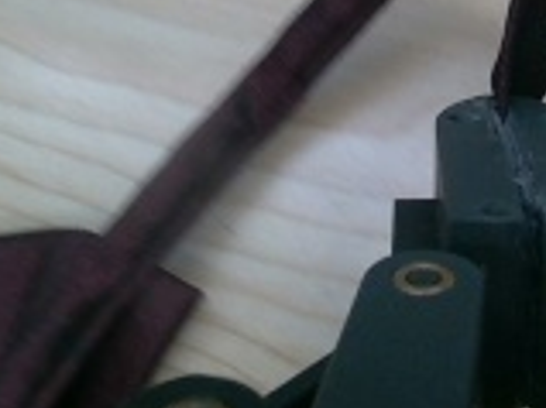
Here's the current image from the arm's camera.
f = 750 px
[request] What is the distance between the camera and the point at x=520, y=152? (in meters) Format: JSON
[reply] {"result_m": 0.093}
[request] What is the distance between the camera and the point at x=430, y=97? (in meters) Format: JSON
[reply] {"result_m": 0.173}
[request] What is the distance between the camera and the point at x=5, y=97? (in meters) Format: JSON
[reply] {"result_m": 0.202}
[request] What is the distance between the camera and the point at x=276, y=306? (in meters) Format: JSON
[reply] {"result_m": 0.171}
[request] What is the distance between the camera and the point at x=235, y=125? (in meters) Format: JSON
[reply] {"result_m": 0.182}
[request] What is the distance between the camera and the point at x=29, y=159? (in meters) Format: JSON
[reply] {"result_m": 0.195}
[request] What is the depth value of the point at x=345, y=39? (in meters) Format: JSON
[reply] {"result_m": 0.181}
